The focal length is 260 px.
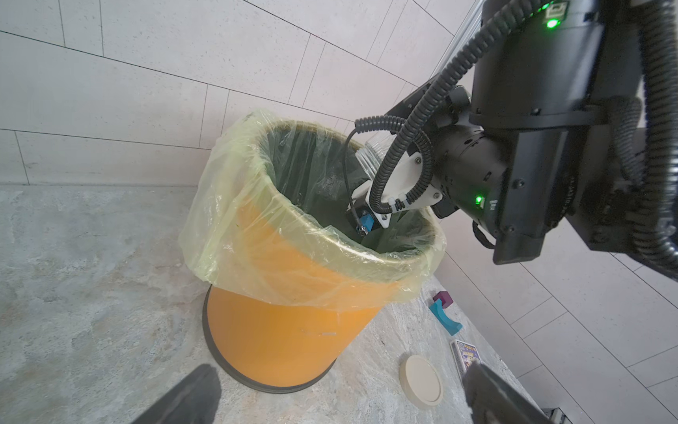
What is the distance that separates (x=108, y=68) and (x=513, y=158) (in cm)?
51.3

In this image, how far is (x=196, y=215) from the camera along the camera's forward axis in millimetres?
230

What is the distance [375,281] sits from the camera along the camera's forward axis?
0.23m

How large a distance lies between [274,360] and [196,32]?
0.45 m

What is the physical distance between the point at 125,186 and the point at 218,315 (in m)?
0.31

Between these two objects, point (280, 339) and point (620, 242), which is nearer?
point (620, 242)

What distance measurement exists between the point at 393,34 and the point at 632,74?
563 millimetres

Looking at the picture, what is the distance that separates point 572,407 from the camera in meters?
0.56

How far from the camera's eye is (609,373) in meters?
0.52

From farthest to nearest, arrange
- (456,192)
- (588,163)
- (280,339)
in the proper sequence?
1. (280,339)
2. (456,192)
3. (588,163)

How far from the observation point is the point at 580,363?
552 mm

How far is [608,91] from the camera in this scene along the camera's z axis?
13.9cm

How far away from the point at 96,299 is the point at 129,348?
0.252ft

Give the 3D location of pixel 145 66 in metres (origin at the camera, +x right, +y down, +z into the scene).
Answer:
(-0.288, -0.203, 0.408)

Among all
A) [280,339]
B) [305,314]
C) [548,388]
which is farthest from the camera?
[548,388]

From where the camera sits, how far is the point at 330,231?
0.21 meters

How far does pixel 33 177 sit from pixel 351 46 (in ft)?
1.91

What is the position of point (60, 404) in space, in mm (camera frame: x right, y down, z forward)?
(-276, 179, 261)

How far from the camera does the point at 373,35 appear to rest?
0.58m

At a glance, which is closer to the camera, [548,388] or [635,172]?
[635,172]

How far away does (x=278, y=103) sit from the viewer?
0.56 meters

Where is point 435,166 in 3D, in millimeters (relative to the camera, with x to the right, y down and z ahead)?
(88, -38, 241)

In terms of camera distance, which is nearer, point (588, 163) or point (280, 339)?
point (588, 163)
